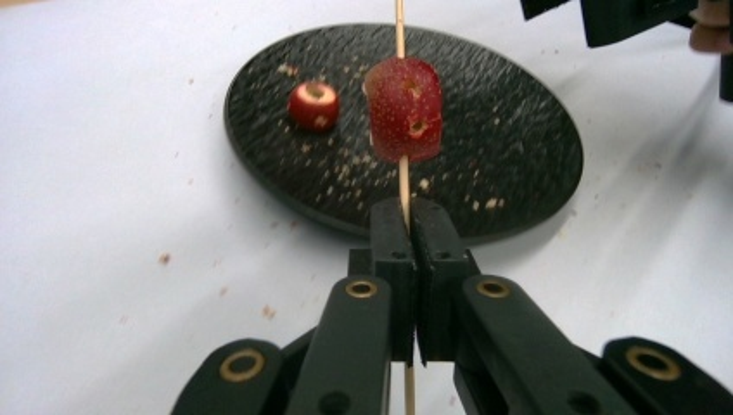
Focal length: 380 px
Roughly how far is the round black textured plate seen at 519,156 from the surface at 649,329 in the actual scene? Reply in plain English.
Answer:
It's about 0.106 metres.
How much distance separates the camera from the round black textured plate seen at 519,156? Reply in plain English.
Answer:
0.219 metres or so.
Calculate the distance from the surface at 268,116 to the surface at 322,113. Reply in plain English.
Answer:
approx 0.031 metres
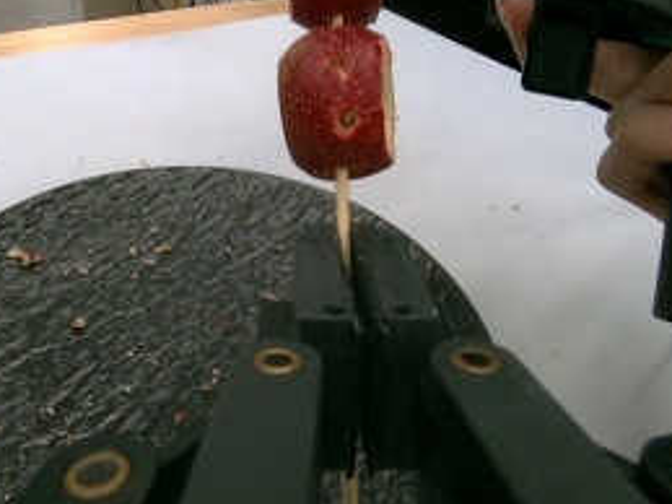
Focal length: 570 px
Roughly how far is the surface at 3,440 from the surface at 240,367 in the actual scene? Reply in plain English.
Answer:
It's about 0.130 metres.
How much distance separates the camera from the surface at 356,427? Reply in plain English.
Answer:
0.082 metres or so.
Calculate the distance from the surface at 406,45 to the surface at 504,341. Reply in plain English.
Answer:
approx 0.339 metres
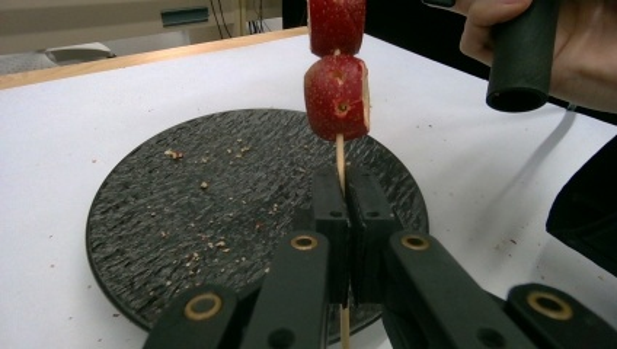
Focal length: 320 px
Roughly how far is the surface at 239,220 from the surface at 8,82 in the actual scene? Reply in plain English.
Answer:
It's about 0.380 metres.
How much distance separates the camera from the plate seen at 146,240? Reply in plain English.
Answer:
0.178 metres or so.
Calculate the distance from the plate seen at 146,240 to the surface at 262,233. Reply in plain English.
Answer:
approx 0.066 metres
